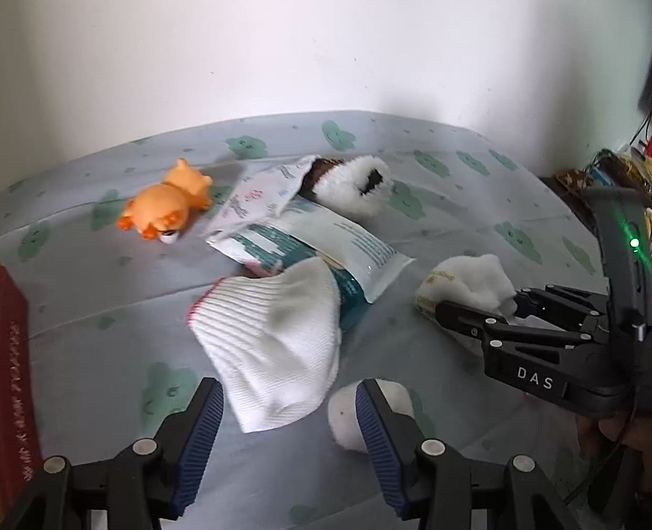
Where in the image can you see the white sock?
[278,346]

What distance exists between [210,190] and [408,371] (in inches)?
9.69

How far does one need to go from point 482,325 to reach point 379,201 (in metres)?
0.13

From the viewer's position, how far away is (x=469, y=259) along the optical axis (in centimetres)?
22.2

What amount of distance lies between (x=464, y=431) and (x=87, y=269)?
0.31 m

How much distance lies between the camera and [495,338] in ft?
0.53

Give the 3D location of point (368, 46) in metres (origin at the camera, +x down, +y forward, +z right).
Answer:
(-0.326, 0.397, 0.073)

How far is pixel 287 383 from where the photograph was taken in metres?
0.15

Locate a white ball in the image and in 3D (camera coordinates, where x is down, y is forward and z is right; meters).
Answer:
(343, 416), at (0.072, 0.141, 0.010)

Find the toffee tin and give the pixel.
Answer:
(12,382)

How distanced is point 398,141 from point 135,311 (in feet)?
1.31

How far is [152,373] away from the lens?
166 millimetres

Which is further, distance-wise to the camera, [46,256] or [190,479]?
[46,256]

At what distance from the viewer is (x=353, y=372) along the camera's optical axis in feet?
0.61

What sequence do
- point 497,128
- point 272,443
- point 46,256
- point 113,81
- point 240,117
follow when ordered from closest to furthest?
point 272,443 < point 46,256 < point 113,81 < point 240,117 < point 497,128

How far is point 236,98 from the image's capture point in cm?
39.0

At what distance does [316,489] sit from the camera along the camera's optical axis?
13.5 cm

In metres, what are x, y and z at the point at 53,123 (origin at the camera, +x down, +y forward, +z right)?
(-0.208, 0.283, -0.353)

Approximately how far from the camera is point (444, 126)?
1.719 ft

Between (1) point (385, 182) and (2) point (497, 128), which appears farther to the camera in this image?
(2) point (497, 128)
